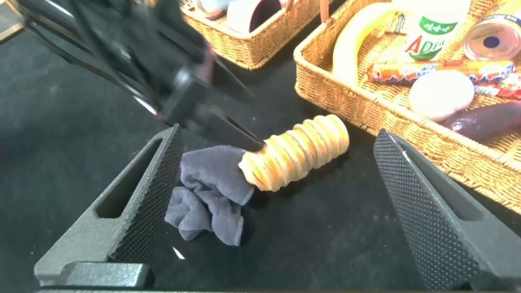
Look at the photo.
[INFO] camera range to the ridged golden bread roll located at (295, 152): 29.9 cm
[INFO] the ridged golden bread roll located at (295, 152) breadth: 5.6 cm
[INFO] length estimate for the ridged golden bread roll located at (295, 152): 13.7 cm
